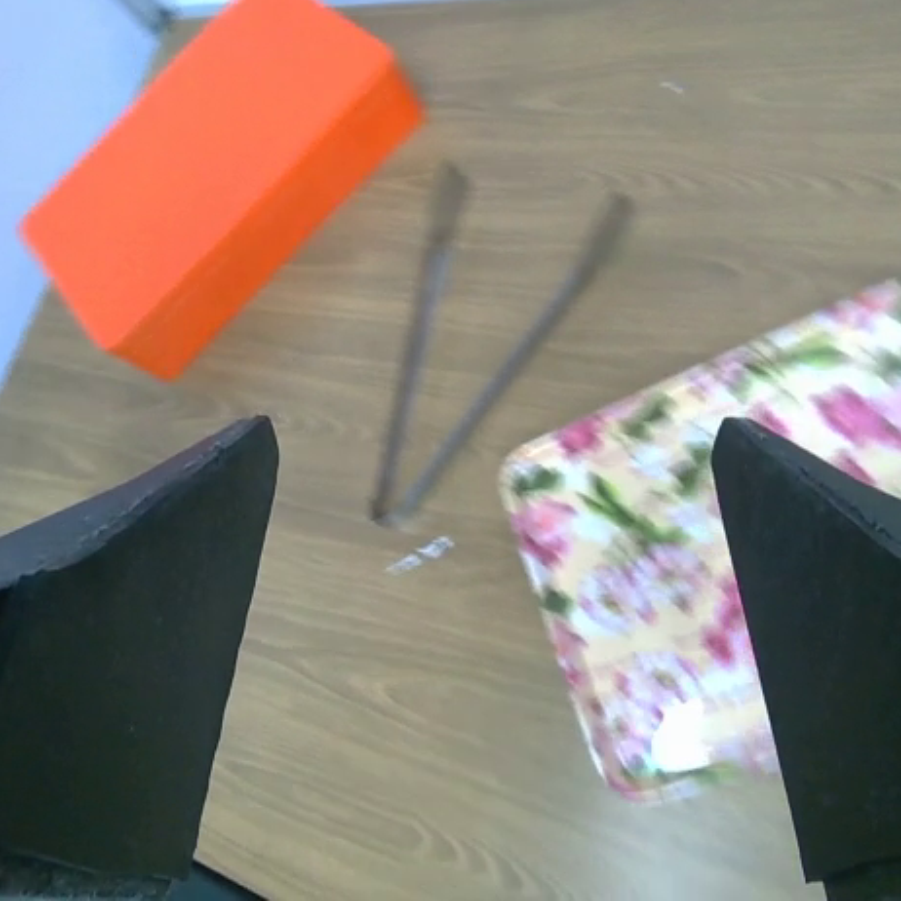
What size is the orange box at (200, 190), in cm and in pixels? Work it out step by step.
Actual size ≈ 34.5 cm
Edge pixels: (79, 317), (357, 27)
Size in the image = sqrt((357 - 79)^2 + (317 - 27)^2) = 402 px
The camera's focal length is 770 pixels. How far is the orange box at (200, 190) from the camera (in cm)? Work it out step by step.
Distance from the camera = focal length * actual size / size in the image = 770 * 34.5 / 402 = 66.1 cm
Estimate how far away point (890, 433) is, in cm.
44.6
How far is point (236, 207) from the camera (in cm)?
62.9
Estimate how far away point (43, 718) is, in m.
0.077
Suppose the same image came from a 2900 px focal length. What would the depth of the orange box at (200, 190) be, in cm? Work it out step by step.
Distance from the camera = focal length * actual size / size in the image = 2900 * 34.5 / 402 = 248.9 cm
